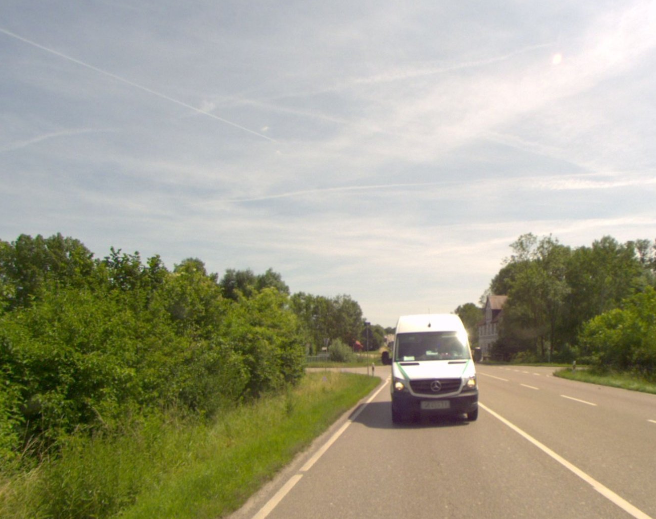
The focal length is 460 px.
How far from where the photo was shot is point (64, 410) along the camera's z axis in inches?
307

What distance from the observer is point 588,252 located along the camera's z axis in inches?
2066

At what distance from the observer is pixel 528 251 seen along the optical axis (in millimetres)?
55572

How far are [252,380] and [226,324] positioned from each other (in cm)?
280

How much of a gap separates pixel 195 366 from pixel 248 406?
264 cm

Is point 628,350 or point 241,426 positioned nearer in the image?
point 241,426

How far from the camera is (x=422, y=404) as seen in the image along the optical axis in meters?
8.88

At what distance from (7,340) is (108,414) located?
1702mm

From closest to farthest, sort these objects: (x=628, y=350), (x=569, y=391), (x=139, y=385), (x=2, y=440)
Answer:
(x=2, y=440)
(x=139, y=385)
(x=569, y=391)
(x=628, y=350)

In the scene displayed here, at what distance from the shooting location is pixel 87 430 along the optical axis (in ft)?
27.1

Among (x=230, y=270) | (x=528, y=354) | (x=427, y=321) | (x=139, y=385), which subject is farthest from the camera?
(x=230, y=270)

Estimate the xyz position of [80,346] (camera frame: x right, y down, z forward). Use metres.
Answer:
(-4.13, 1.55, 8.56)

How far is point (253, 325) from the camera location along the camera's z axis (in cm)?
1950

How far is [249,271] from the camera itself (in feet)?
247

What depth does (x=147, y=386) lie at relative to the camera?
8.63 m

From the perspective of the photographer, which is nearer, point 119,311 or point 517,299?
point 119,311

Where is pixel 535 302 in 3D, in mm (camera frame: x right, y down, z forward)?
(29403, 5638, 60807)

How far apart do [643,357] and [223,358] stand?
70.1ft

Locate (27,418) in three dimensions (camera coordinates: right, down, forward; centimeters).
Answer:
(-491, 272, 827)

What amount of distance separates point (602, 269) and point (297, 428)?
179 feet

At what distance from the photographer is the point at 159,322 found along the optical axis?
10.4 meters

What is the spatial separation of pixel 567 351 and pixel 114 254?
48.7 m

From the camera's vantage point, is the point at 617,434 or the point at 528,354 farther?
the point at 528,354
